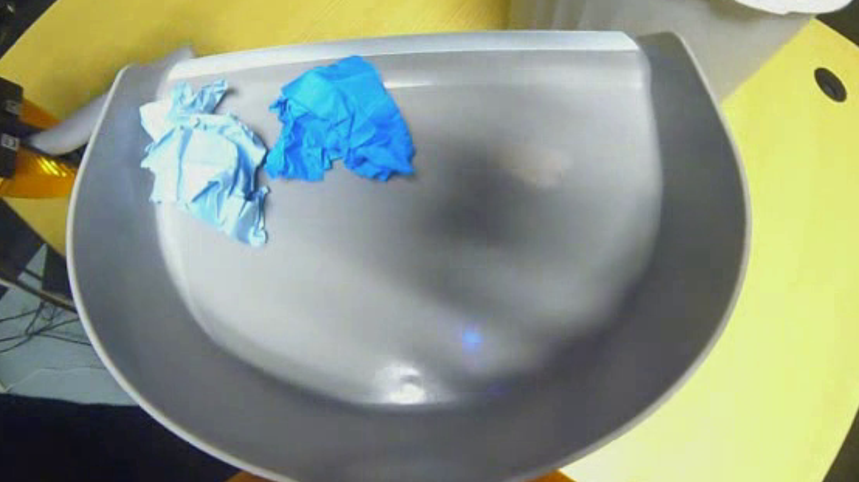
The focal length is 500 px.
### What width must the gripper clear to close on the darker blue wad @ x=341, y=121 (centimetres)? Digits only.
4.4

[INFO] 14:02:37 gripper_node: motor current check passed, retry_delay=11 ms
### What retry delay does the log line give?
The retry delay is 11 ms.

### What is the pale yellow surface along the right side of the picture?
It is a tabletop.

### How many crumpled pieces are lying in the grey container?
Two pieces.

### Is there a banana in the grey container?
No, there is no banana in it.

